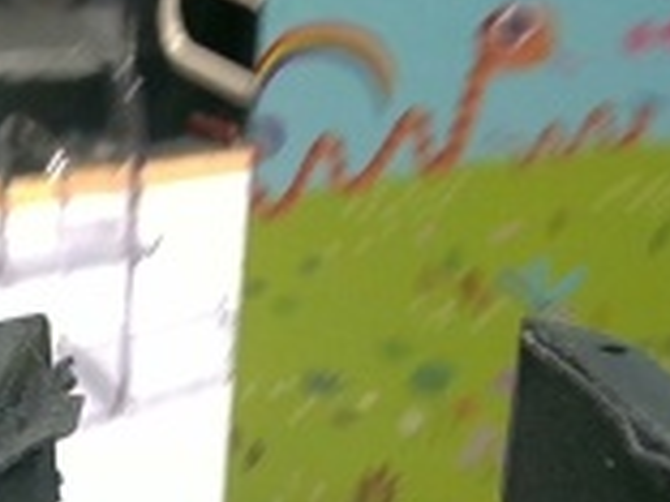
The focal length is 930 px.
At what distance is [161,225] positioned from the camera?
457 millimetres

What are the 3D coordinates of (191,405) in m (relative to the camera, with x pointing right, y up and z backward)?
(-0.053, -0.056, -0.330)

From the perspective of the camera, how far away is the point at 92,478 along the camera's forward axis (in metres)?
0.28

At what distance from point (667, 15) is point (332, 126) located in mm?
68

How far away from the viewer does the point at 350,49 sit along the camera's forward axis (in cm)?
20.1

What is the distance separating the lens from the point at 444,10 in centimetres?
19.8

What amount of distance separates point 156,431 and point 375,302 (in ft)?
0.42

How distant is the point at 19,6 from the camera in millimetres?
367

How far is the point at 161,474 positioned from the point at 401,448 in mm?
99

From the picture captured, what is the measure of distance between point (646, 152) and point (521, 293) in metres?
0.04

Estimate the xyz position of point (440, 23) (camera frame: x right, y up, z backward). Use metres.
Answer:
(0.020, 0.046, -0.199)

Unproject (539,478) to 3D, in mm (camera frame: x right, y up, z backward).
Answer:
(21, -24, -99)

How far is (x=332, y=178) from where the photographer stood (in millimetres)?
211

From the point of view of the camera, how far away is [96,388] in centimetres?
32.0

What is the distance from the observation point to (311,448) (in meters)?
0.23

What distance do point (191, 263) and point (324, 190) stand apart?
22.4cm

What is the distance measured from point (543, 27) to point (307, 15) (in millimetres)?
47

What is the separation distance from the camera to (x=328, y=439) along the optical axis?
23.2 centimetres
